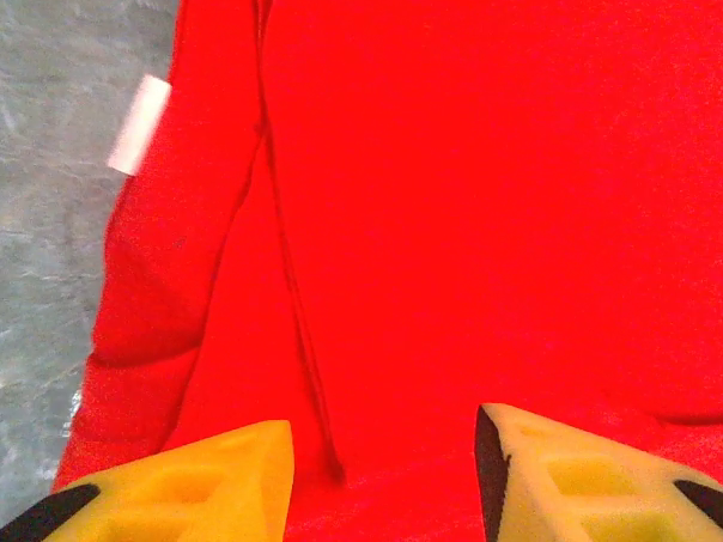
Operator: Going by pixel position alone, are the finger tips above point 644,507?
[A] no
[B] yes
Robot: [B]
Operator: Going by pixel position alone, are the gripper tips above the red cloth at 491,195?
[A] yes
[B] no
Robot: [B]
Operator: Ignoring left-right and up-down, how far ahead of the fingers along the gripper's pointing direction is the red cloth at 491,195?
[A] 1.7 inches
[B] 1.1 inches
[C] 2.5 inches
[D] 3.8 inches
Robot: [D]
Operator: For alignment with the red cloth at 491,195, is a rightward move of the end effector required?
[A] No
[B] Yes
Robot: [B]
